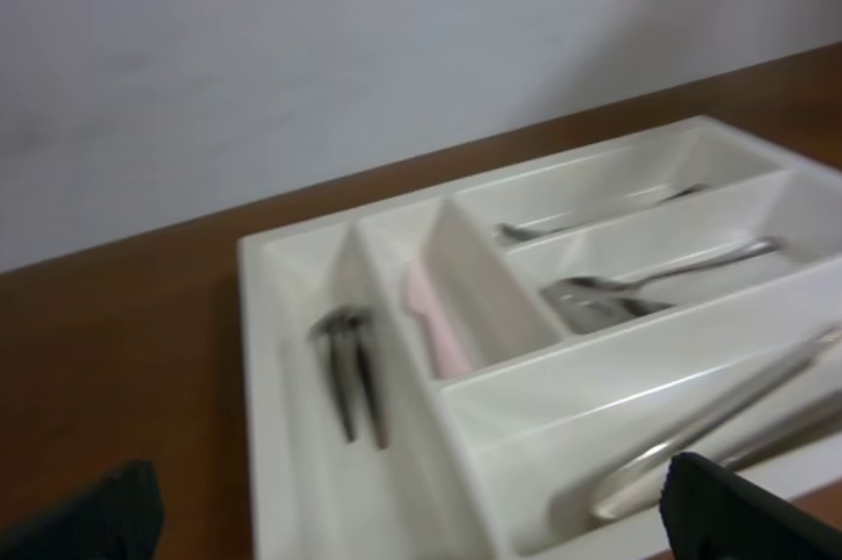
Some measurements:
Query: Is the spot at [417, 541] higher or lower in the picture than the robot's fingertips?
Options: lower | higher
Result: lower
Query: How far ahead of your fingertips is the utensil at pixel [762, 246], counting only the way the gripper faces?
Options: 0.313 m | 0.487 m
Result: 0.313 m
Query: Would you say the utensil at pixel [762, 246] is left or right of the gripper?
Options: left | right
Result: right
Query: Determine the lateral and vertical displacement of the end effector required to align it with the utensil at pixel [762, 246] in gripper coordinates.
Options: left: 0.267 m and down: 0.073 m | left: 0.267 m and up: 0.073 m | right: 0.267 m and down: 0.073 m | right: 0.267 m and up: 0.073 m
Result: right: 0.267 m and down: 0.073 m
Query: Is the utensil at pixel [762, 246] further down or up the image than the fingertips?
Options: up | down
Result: up
